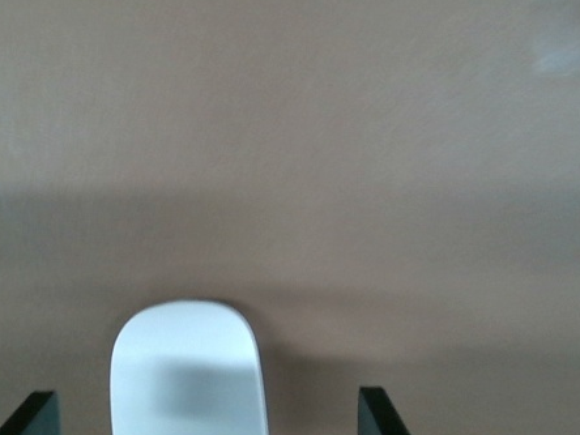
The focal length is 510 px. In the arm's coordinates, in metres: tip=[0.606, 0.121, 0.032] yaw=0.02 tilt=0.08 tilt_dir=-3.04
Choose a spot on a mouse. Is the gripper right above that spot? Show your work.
Mouse: pixel (184, 382)
Where the gripper would land: (221, 364)
Gap right in the image ≈ -0.014 m
Gap up in the image ≈ -0.007 m
Image right, in the arm's axes = (cos(yaw), sin(yaw)) = (cos(0.02), sin(0.02)) = (1.000, 0.020)
Image up, in the arm's axes = (-sin(yaw), cos(yaw)) = (-0.020, 1.000)
Move = gap right * image right + gap up * image up = -0.014 * (1.000, 0.020) + (-0.007) * (-0.020, 1.000) = (-0.014, -0.007) m
New position = tip + move = (0.606, 0.121) + (-0.014, -0.007) = (0.592, 0.114) m
Distance to move = sqrt((-0.014)^2 + (-0.007)^2) = 0.016 m
Lined up (within 0.02 m)? 0.016 < 0.02, so yes
